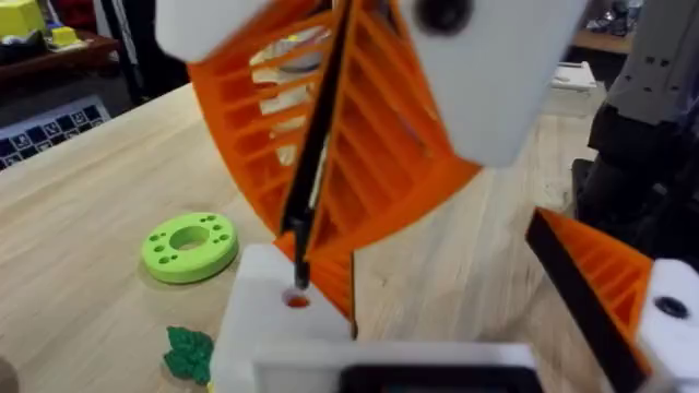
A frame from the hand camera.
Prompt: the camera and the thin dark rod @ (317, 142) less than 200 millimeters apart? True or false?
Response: true

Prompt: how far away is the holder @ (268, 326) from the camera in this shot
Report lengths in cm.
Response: roughly 11.1 centimeters

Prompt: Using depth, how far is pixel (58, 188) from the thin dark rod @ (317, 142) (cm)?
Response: roughly 50.7 centimeters

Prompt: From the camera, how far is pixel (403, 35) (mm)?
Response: roughly 96 millimeters

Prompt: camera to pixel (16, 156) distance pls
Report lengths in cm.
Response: roughly 131.7 centimeters

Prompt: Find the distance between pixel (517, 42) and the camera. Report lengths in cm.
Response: roughly 8.6 centimeters

